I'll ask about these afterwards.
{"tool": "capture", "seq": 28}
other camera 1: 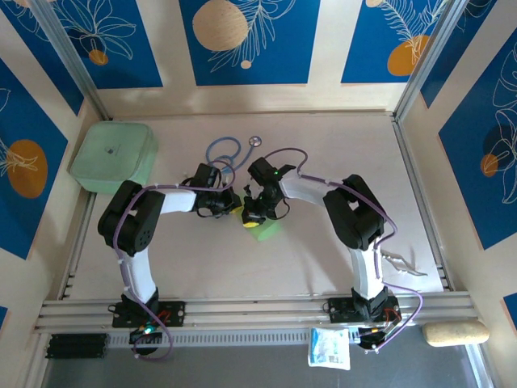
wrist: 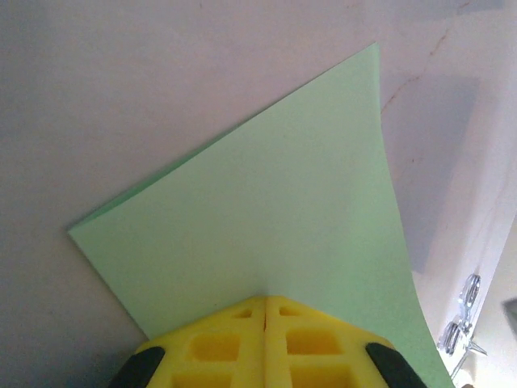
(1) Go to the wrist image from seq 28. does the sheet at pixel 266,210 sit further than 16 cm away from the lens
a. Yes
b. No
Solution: b
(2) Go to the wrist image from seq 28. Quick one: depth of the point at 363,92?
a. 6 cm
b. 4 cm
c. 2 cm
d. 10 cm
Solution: d
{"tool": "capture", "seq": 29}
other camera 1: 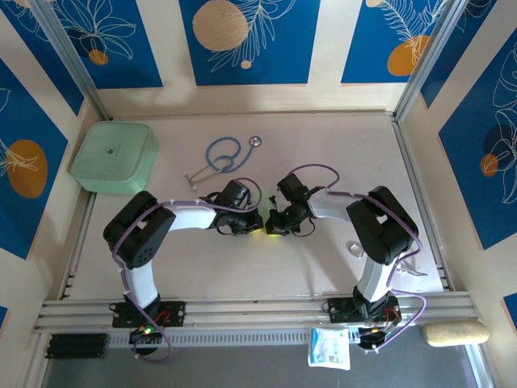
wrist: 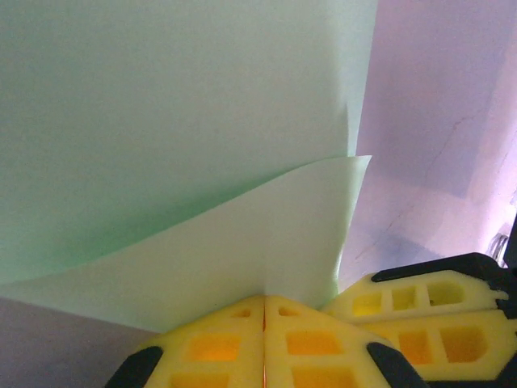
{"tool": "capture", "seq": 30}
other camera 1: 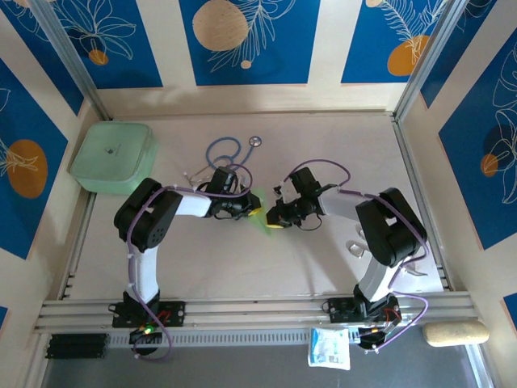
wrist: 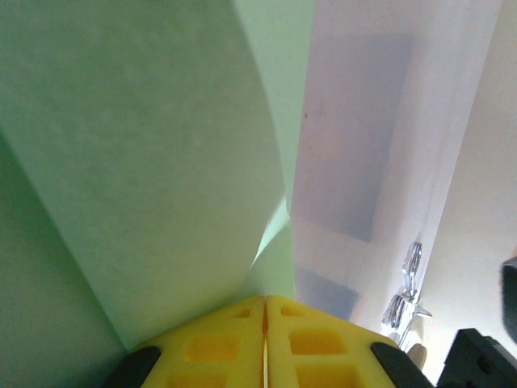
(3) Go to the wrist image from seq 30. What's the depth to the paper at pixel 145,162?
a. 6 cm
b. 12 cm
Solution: a
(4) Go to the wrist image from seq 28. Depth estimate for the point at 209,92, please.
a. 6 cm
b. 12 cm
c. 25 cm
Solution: a
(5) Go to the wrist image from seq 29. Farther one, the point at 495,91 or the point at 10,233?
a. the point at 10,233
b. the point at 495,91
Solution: b
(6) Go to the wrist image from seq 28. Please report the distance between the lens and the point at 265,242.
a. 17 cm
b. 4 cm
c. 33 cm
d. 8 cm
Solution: d
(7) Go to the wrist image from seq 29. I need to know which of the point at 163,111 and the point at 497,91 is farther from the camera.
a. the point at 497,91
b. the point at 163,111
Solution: a
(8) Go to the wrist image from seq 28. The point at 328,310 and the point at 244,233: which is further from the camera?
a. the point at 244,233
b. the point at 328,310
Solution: b
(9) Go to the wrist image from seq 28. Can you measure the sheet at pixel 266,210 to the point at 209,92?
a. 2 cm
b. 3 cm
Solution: b
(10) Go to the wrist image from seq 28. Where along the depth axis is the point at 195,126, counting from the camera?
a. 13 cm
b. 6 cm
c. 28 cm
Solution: b
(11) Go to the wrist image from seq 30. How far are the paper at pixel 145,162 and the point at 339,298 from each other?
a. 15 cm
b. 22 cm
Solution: a
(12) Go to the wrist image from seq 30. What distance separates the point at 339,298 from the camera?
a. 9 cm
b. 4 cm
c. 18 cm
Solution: c
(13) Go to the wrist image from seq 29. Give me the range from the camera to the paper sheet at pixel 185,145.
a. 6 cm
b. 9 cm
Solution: a
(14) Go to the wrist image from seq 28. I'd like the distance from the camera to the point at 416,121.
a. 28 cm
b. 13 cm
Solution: b
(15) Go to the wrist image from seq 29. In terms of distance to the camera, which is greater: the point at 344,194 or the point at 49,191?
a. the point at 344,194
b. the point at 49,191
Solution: a
